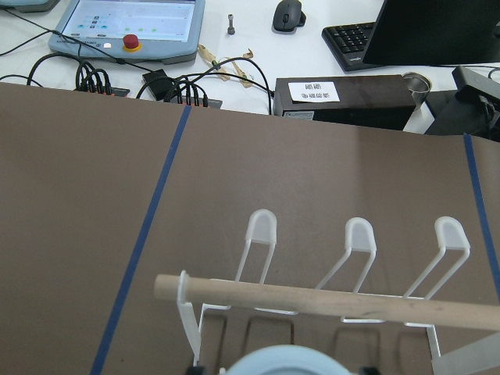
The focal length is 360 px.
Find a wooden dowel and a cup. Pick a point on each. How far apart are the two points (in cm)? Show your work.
Wooden dowel: at (216, 292), depth ≈ 19.9 cm
Cup: at (419, 85), depth ≈ 66.1 cm
Difference in the image plane ≈ 40.8 cm
Depth difference = 66.1 − 19.9 = 46.2 cm
Distance = √(difference in the image plane² + depth difference²) = √(40.8² + 46.2²) = 61.6 cm
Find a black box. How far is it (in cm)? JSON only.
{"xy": [373, 101], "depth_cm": 60.1}
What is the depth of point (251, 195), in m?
0.444
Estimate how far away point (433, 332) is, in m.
0.356
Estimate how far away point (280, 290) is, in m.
0.203
